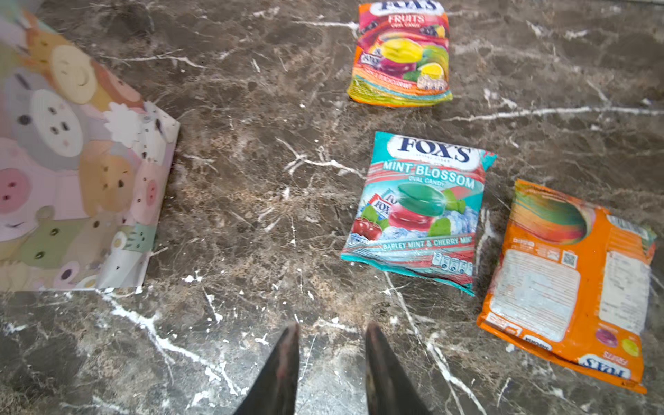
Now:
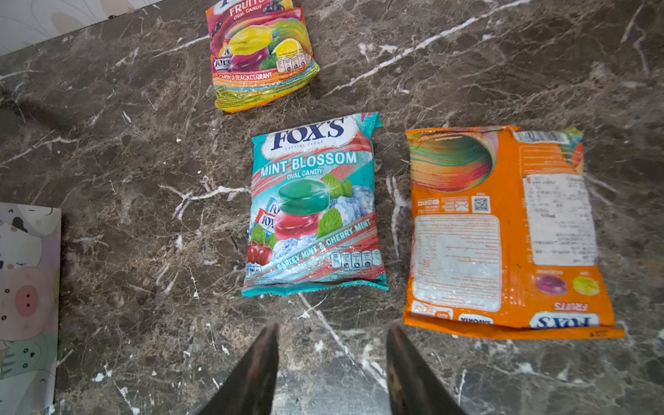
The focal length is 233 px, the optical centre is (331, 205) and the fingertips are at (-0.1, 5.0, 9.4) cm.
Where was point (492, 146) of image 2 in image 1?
[590, 219]
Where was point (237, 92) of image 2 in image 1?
[373, 88]
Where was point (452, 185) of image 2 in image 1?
[549, 236]
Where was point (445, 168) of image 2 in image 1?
[545, 221]
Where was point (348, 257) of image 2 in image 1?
[447, 260]
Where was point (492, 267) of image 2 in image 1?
[565, 309]
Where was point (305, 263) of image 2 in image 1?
[409, 251]
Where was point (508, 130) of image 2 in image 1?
[602, 211]
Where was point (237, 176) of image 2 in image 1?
[350, 157]
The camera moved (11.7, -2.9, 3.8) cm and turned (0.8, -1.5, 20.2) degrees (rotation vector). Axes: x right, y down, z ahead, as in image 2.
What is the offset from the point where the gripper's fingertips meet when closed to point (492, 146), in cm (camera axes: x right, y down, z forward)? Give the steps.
Same point in image 1: (590, 219)
Lens distortion: small
Without the rotation = (590, 219) rotated by (-0.8, 1.5, -20.2) degrees = (592, 129)
Shift in x = 592 - 492 = 100 px
Pixels from centre = 592 - 331 = 261 px
Depth = (focal length · move right - pixels from centre · move ahead) / shift = (233 · 11.7 - 261 · 3.8) / 100 = (2726.1 - 991.8) / 100 = 1734.3 / 100 = 17.3 cm
Right of the camera ≈ 12.0 cm
Down from the camera ≈ -4.2 cm
From the fingertips = (right, down, depth) - fingertips = (12.0, -4.2, 17.3) - (-0.1, 5.0, 9.4) = (12.1, -9.2, 7.9) cm
Is that point where the fingertips would close? no
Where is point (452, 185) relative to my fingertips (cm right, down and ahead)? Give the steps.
Same point in image 1: (549, 236)
Lens distortion: small
Without the rotation = (549, 236) rotated by (-0.8, 1.5, -20.2) degrees = (558, 160)
Shift in x = 558 - 452 = 106 px
Pixels from centre = 558 - 331 = 227 px
Depth = (focal length · move right - pixels from centre · move ahead) / shift = (233 · 11.7 - 227 · 3.8) / 106 = (2726.1 - 862.6) / 106 = 1863.5 / 106 = 17.6 cm
Right of the camera = (x - centre x) · depth / focal length = (452 - 331) · 17.6 / 233 = 9.1 cm
Down from the camera = (y - centre y) · depth / focal length = (185 - 205) · 17.6 / 233 = -1.5 cm
From the fingertips = (right, down, depth) - fingertips = (9.1, -1.5, 17.6) - (-0.1, 5.0, 9.4) = (9.2, -6.5, 8.2) cm
Is that point where the fingertips would close? no
